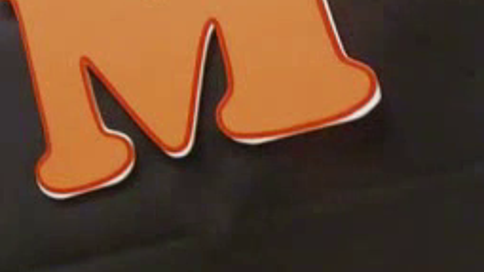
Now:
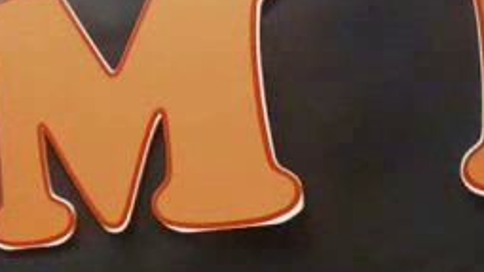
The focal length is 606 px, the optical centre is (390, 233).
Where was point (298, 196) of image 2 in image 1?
[374, 87]
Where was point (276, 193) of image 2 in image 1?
[350, 86]
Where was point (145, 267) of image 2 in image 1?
[216, 191]
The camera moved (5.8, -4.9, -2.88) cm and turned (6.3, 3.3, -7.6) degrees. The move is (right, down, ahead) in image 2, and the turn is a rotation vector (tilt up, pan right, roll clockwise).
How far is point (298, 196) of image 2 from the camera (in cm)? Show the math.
Match in image 1: (374, 87)
Lens distortion: too large to triangulate
Depth by eye ≈ 57.5 cm
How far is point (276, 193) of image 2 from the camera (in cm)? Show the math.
Match in image 1: (350, 86)
Lens distortion: too large to triangulate
Depth by eye ≈ 57.2 cm
